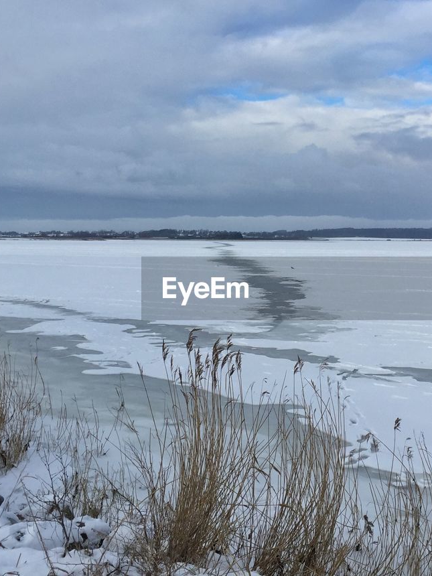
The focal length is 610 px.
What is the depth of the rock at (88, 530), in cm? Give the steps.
Edge pixels: (65, 531), (110, 531)
True size ≈ 26.2 cm
Size in pixels = 110 − 65 = 45 px
Distance = focal length × true size / size in pixels = 610 × 26.2 / 45 = 355.2 cm
